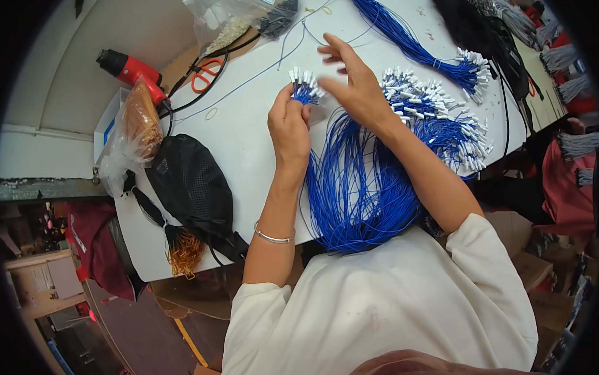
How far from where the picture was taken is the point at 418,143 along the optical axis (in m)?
0.224

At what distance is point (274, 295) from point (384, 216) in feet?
0.694

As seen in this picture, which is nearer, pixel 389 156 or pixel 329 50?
pixel 329 50

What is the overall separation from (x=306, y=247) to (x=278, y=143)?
400 millimetres

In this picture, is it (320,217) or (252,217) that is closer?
(320,217)

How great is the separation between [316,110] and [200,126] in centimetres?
24.8

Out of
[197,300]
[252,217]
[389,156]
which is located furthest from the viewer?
[197,300]

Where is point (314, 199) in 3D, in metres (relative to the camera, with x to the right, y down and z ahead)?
(0.024, 0.018, 0.319)

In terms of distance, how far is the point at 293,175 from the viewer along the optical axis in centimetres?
25.7

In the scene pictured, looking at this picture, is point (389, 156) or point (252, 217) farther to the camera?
point (252, 217)

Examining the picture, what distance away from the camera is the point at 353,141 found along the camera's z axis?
313 millimetres

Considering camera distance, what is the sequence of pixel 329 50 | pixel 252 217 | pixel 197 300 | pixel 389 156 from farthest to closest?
pixel 197 300 > pixel 252 217 > pixel 389 156 > pixel 329 50

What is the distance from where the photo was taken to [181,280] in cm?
90.8

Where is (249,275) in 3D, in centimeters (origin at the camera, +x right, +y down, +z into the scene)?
(-8.2, 14.2, 29.7)

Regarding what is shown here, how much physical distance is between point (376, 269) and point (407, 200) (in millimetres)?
123

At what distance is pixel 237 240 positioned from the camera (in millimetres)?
360

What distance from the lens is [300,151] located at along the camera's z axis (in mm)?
247

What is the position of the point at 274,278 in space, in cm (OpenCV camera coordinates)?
(-4.1, 14.6, 29.8)

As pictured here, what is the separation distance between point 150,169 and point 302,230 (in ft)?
1.143

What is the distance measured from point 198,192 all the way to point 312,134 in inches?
8.35

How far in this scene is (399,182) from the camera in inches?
11.38

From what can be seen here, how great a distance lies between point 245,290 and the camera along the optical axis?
28.4cm

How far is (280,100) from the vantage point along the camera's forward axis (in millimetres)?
256
